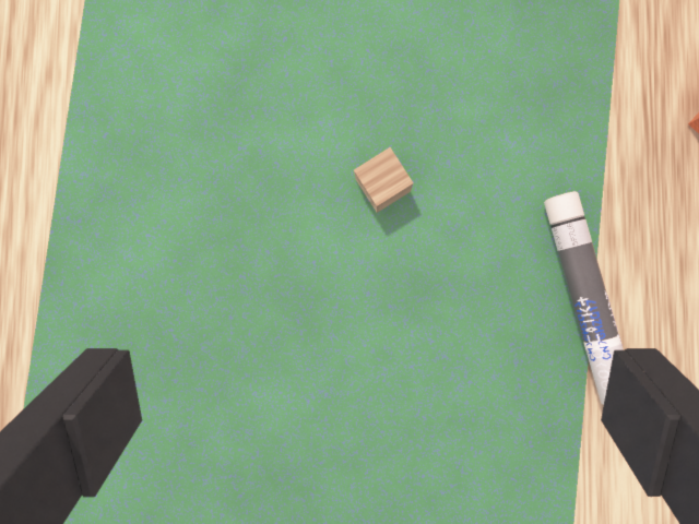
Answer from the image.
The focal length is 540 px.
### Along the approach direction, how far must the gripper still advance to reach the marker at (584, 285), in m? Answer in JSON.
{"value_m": 0.178}

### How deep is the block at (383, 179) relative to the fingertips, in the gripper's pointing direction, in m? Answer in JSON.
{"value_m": 0.198}

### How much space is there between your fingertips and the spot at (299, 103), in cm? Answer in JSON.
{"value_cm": 24.7}

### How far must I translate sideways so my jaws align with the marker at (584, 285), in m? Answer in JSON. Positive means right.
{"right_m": 0.114}

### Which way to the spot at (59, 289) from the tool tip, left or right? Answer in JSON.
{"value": "left"}

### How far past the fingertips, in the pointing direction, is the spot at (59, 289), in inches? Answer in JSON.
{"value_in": 7.7}

